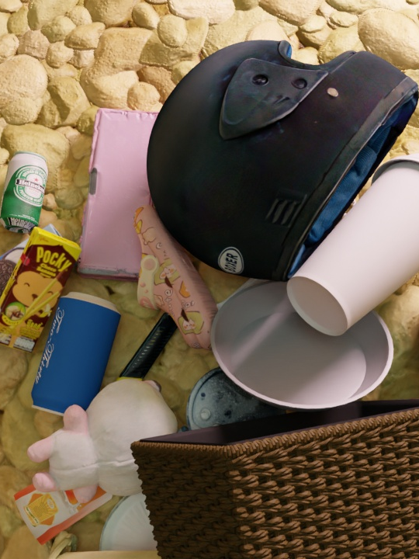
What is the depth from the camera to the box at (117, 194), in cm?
93.8
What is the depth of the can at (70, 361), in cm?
87.2
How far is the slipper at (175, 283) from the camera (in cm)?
86.6
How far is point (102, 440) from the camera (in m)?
0.767
